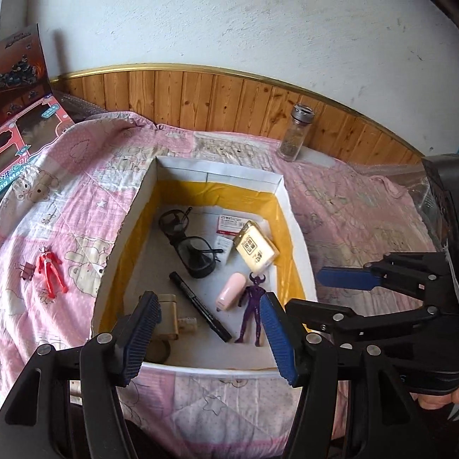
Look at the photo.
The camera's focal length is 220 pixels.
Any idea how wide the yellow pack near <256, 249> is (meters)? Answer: about 0.077 m
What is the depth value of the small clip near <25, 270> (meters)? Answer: about 0.291 m
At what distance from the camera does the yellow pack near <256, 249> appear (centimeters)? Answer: about 34.4 cm
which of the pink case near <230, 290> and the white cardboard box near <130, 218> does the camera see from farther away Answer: the pink case
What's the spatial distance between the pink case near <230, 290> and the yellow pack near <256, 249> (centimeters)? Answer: about 8.4 cm
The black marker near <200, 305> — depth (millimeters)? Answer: about 309 mm
